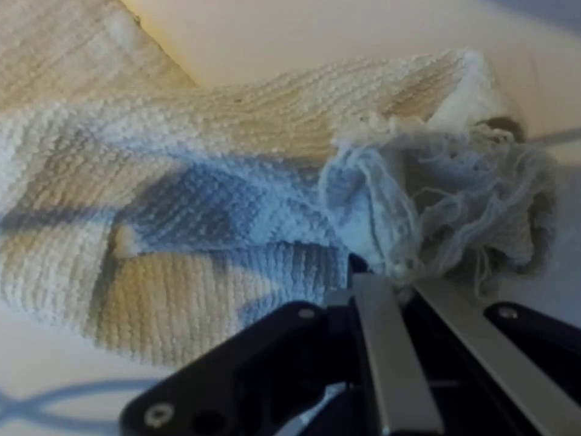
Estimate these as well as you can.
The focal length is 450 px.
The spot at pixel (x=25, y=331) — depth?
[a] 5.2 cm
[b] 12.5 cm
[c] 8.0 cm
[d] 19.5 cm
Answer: d
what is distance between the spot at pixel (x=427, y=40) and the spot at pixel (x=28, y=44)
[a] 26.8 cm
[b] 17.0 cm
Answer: b
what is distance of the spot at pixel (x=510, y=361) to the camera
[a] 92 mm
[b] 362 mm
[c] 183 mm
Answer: a
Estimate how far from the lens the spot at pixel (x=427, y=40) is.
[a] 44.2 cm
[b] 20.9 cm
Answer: b
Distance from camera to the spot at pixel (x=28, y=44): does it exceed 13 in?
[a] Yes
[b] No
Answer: b
